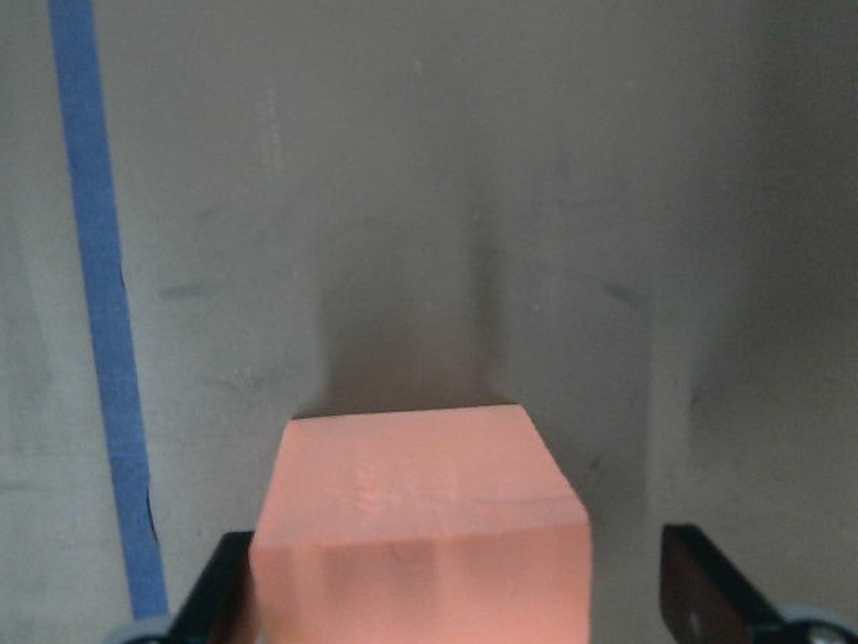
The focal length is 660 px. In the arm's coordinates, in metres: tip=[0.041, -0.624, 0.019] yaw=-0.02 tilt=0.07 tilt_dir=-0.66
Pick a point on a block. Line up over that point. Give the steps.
Block: pixel (426, 531)
Spot straight below the gripper: (446, 503)
Error right in the picture ≈ -0.010 m
Error up in the picture ≈ 0.023 m, after correcting for the viewing angle (in raw pixels, the point is below the landing spot)
Picture right, in the arm's axes = (cos(yaw), sin(yaw)) = (cos(-0.02), sin(-0.02)) = (1.000, -0.020)
Picture up, in the arm's axes = (-sin(yaw), cos(yaw)) = (0.020, 1.000)
Move = error right · picture right + error up · picture up = -0.010 · (1.000, -0.020) + 0.023 · (0.020, 1.000) = (-0.010, 0.023) m
Target = tip + move = (0.041, -0.624) + (-0.010, 0.023) = (0.031, -0.601) m
Distance to move = √((-0.010)² + 0.023²) = 0.025 m
Lined up before moving (within 0.02 m)? 0.025 ≥ 0.02, so no
